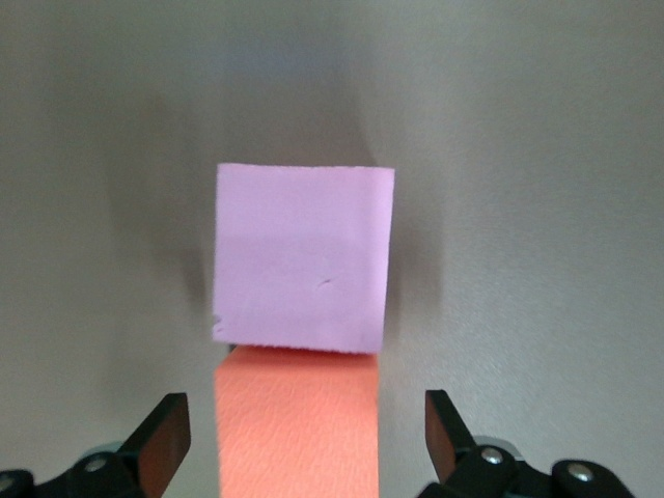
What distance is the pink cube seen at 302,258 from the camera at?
~13.5 cm

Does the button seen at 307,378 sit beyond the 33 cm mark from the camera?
Button not found

